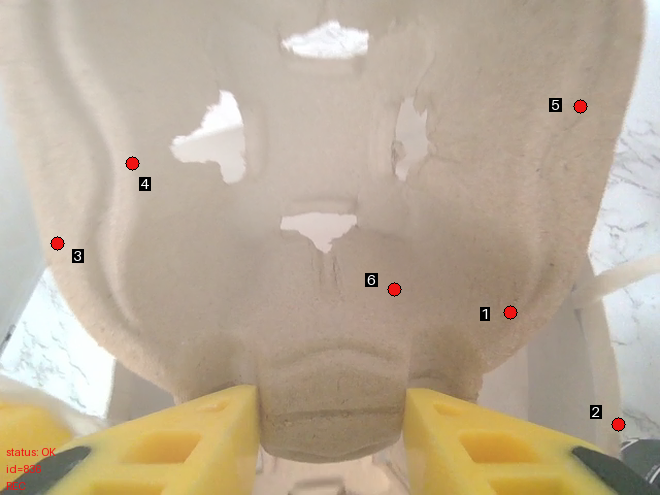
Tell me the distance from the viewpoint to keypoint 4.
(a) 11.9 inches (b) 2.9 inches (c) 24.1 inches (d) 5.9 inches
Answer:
b
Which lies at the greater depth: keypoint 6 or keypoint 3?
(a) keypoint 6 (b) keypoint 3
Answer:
a
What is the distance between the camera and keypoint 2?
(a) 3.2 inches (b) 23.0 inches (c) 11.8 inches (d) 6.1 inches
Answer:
c
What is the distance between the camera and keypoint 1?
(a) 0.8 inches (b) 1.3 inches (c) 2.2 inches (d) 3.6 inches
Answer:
d
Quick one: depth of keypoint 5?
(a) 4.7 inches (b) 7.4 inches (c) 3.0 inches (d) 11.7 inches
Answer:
c
